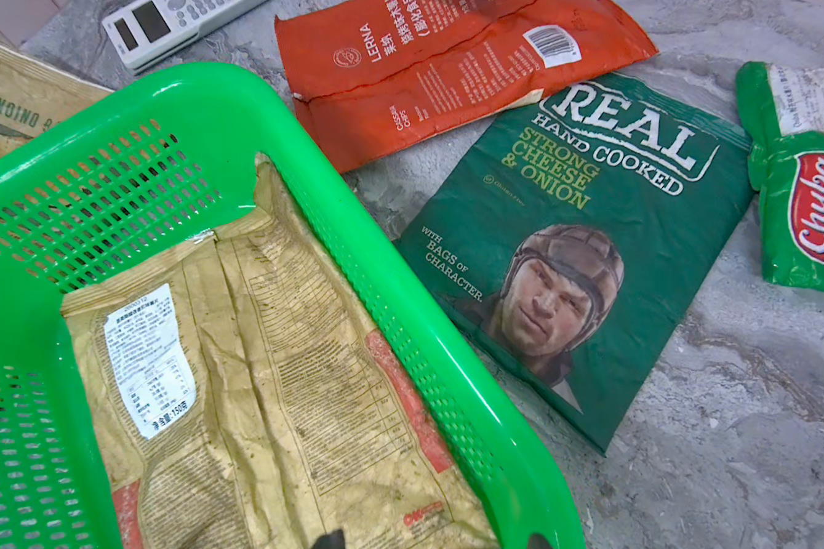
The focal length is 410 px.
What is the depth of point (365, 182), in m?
0.343
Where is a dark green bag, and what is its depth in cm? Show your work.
Location: (566, 239)
Opposite edges: (458, 165), (690, 301)
Size in the image = √((690 - 458)² + (301 - 165)²) = 269 px
Real size ≈ 19.1 cm
Distance from the camera = focal length · real size / size in the image = 410 · 19.1 / 269 = 29.1 cm
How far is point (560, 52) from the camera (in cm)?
33.4
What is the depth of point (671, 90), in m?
0.347
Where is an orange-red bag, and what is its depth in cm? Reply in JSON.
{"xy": [415, 59], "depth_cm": 36.9}
